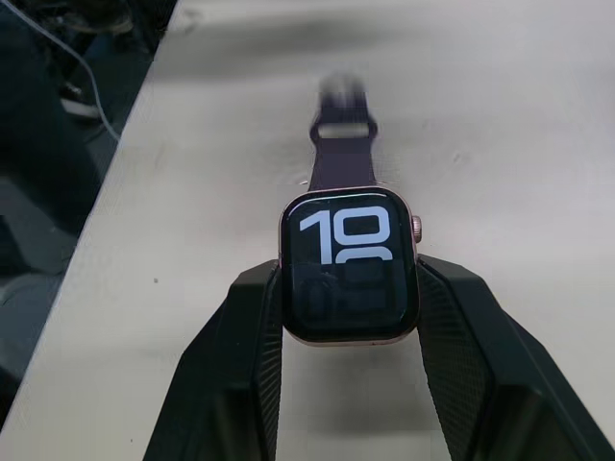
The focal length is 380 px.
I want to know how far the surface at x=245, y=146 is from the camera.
0.177 meters

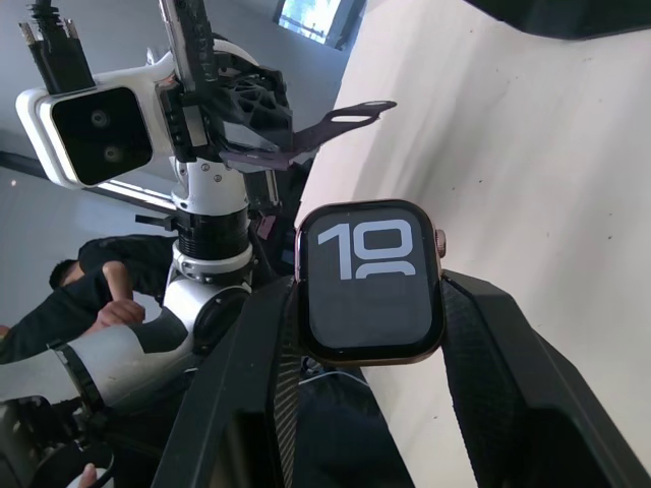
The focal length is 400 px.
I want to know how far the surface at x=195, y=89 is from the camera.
0.175 meters

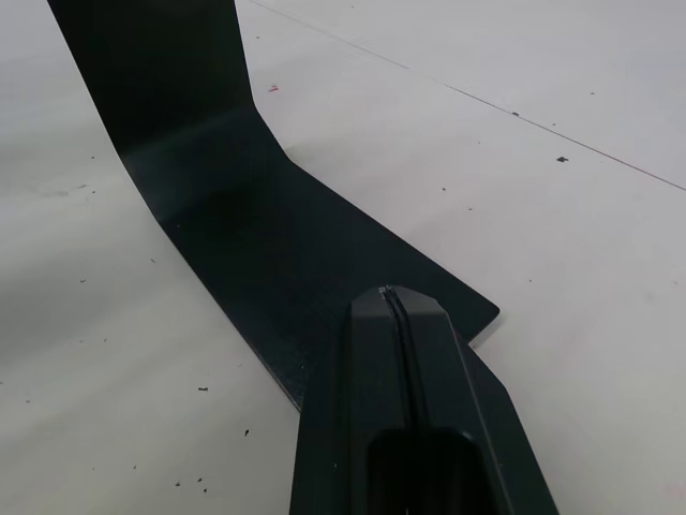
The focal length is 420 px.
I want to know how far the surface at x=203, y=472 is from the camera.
0.086 meters

